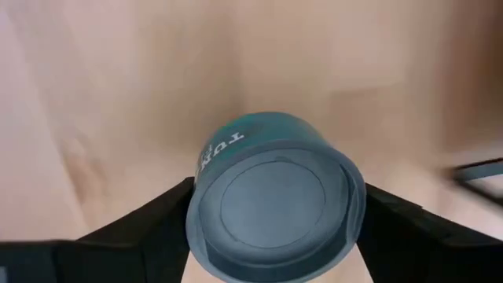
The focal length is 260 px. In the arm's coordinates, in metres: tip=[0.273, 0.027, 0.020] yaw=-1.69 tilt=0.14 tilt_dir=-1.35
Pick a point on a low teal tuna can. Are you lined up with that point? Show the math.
Low teal tuna can: at (274, 205)
Spot straight below the gripper: (274, 185)
Error right in the image ≈ -0.004 m
Error up in the image ≈ 0.002 m
Image right, in the arm's axes = (cos(yaw), sin(yaw)) = (cos(-1.69), sin(-1.69)) = (-0.119, -0.993)
Image up, in the arm's axes = (-sin(yaw), cos(yaw)) = (0.993, -0.119)
Move = error right × image right + error up × image up = -0.004 × (-0.119, -0.993) + 0.002 × (0.993, -0.119) = (0.002, 0.004) m
Target = tip + move = (0.273, 0.027) + (0.002, 0.004) = (0.275, 0.031) m
Distance to move = √(0.002² + 0.004²) = 0.004 m
Lined up (within 0.02 m)? 0.004 < 0.02, so yes
